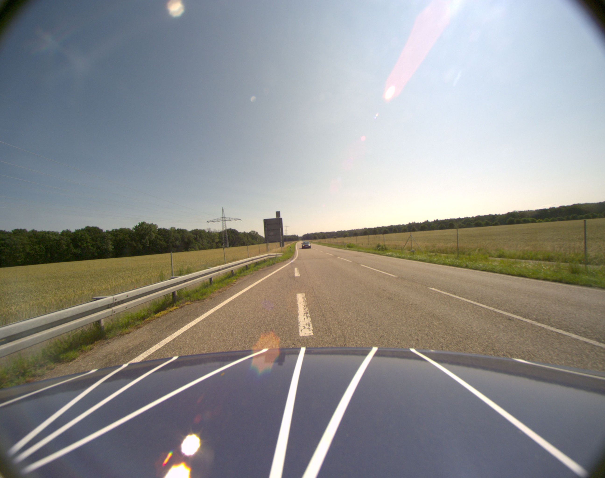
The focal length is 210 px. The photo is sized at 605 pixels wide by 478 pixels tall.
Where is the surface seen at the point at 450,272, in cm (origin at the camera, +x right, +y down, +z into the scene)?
(744, 156, 1076)

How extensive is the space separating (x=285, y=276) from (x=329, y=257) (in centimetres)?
1240

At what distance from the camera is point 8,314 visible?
811cm

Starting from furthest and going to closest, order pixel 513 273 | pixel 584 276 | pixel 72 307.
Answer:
pixel 72 307, pixel 513 273, pixel 584 276

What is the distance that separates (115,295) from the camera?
1199 cm

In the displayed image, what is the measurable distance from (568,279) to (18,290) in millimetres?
33849

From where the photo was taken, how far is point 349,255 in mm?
23769

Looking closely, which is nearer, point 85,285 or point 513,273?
point 513,273

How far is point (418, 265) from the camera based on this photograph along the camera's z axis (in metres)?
13.5

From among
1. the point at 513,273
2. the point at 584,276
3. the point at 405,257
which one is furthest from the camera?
the point at 405,257

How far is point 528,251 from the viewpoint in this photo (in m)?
14.2

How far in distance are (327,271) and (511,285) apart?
794 cm

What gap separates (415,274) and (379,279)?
2199mm

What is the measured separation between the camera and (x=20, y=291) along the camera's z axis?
52.2 feet

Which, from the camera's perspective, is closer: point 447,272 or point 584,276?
point 584,276

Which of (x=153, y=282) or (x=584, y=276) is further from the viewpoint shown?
(x=153, y=282)

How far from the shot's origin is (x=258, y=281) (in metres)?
9.16

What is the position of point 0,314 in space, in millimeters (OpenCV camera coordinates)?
(-11012, 2655, 7707)

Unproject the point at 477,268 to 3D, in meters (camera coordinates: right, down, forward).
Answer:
(9.09, 1.40, 11.11)

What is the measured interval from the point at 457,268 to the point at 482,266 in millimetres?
1715

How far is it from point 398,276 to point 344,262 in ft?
23.6

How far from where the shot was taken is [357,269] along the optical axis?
1300 cm

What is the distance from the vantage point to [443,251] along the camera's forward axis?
2025 centimetres
